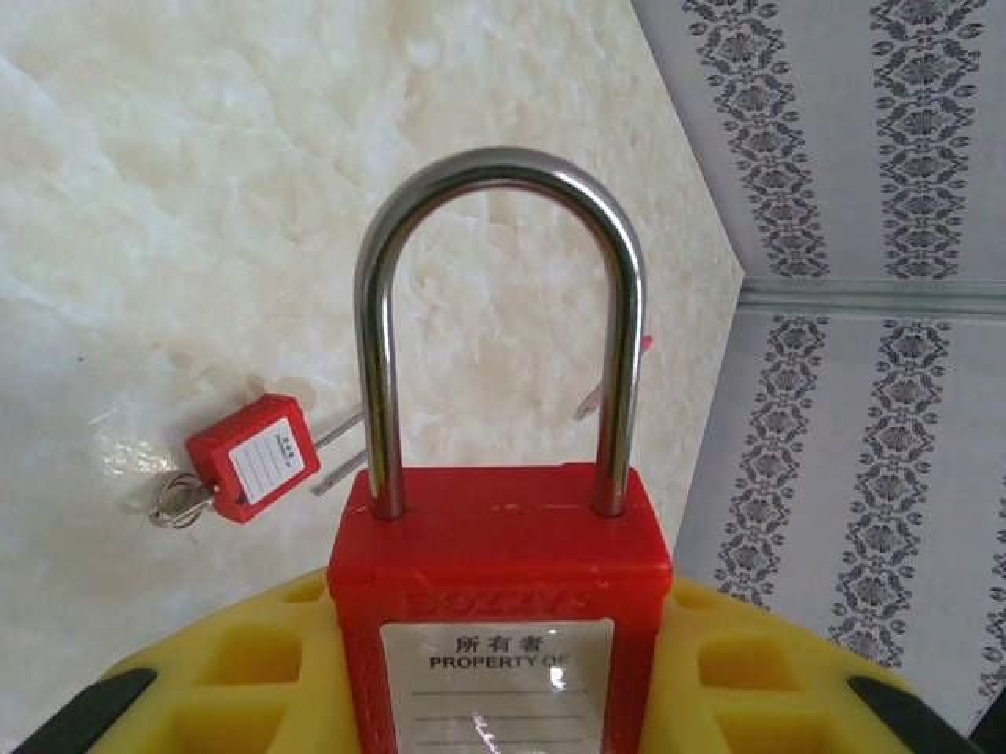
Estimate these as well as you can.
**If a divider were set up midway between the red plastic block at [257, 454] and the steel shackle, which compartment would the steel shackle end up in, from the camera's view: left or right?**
Right

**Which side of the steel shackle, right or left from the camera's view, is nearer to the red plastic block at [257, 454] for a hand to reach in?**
Left

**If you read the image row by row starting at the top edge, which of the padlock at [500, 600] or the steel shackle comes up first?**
The steel shackle

